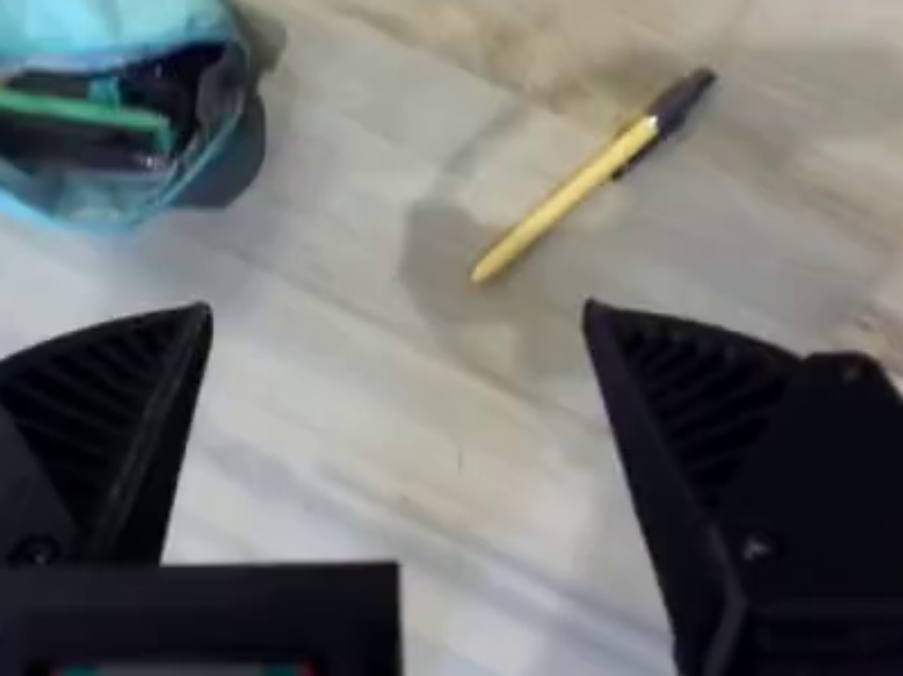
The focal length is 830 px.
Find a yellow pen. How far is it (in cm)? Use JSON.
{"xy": [586, 178], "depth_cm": 39.5}
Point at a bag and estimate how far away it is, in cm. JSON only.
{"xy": [23, 87], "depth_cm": 41.7}
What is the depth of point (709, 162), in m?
0.39
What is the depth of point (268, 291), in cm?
44.3
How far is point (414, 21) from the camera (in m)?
0.41
